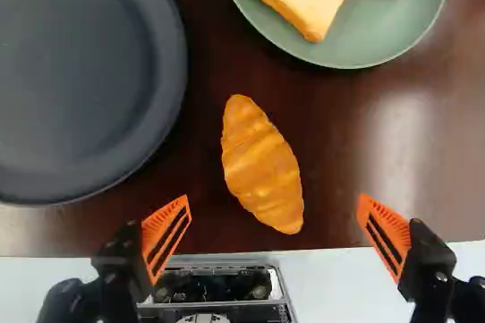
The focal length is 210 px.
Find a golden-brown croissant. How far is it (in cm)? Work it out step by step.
Pixel: (261, 165)
Edges: (251, 99), (268, 226)
Size in pixels = √((268 − 251)² + (226 − 99)²) = 128 px
Real size ≈ 11.9 cm
Distance from the camera = focal length × real size / size in pixels = 210 × 11.9 / 128 = 19.5 cm
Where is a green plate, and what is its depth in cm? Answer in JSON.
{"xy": [364, 45], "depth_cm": 22.8}
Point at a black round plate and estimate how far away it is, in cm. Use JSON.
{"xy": [68, 67], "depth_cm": 18.7}
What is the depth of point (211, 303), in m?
0.670
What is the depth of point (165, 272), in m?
0.889
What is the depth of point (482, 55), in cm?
26.0
